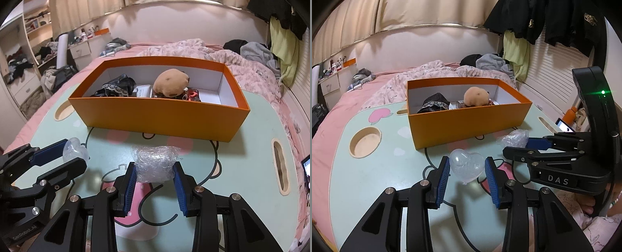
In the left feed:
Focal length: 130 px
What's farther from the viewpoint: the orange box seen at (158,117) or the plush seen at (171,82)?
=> I think the plush.
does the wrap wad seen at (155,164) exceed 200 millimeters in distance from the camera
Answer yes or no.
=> no
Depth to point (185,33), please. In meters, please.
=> Estimated at 1.039 meters.
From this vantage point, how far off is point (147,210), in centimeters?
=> Looks like 11.4 centimeters.
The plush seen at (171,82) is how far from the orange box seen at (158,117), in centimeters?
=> About 6.1 centimeters apart.
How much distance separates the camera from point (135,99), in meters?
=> It's about 0.128 meters away.
